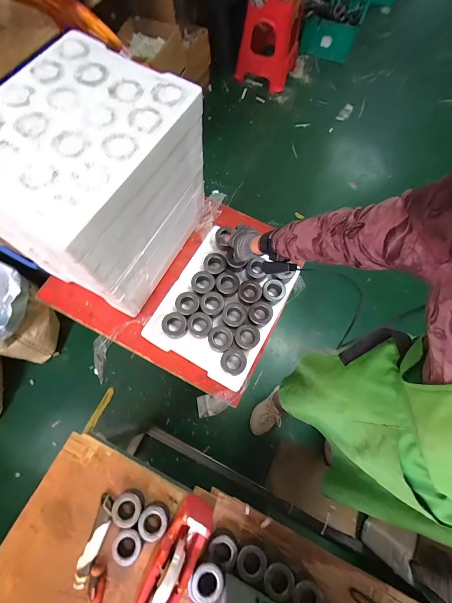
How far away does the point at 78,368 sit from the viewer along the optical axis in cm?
130.4

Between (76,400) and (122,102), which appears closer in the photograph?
(122,102)

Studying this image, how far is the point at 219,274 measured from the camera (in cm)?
71.4

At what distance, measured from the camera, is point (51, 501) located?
60.1 centimetres

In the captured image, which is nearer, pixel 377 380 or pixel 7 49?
pixel 377 380

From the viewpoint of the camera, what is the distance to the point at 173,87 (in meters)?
0.480

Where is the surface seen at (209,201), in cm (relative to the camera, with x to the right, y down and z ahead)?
(-4.8, -29.6, 81.1)

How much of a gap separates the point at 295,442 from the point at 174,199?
1.174 meters

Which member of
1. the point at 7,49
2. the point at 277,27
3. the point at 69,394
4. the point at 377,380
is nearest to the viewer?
the point at 377,380

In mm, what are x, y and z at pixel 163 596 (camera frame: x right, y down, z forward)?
(-111, 525, 486)

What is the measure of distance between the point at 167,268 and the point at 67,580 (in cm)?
70.2

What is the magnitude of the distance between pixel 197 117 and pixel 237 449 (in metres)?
1.225

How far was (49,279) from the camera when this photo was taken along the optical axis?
2.451ft

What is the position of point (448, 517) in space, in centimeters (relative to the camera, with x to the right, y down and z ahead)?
(30.3, 29.4, 37.3)

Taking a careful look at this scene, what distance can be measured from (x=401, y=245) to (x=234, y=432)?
1181 millimetres

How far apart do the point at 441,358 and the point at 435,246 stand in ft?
0.331

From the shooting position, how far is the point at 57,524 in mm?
588

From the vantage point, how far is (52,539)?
0.577 m

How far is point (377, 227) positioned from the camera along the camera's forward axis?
30.1 cm

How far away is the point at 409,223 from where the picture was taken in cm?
25.9

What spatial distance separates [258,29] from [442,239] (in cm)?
220.3

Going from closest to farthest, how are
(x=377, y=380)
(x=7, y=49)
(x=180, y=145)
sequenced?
1. (x=377, y=380)
2. (x=180, y=145)
3. (x=7, y=49)

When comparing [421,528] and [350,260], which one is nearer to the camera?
[350,260]
